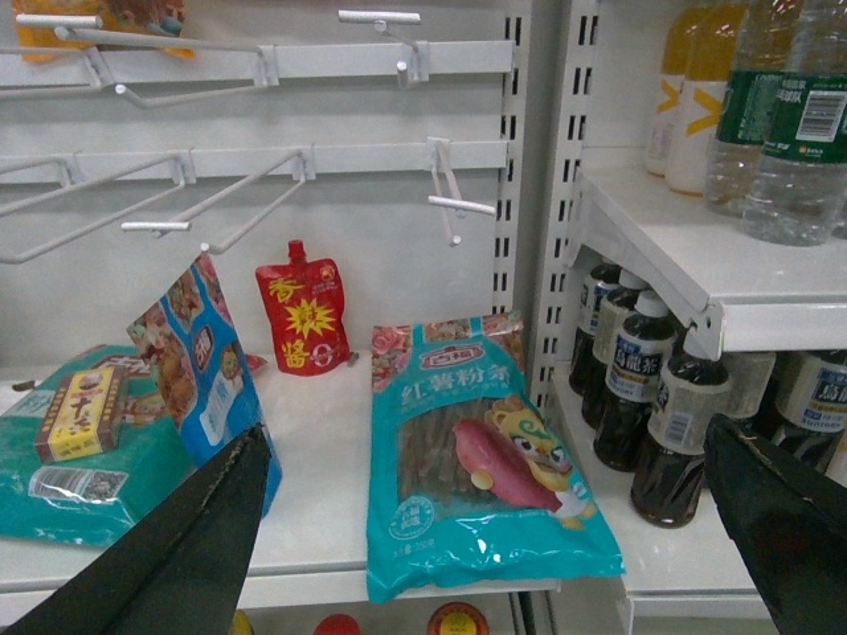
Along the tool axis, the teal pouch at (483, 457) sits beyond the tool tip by 28.0 cm.
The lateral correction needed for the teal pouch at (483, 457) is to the right.
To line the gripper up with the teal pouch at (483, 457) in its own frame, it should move 3.8 cm to the right and 27.4 cm down.
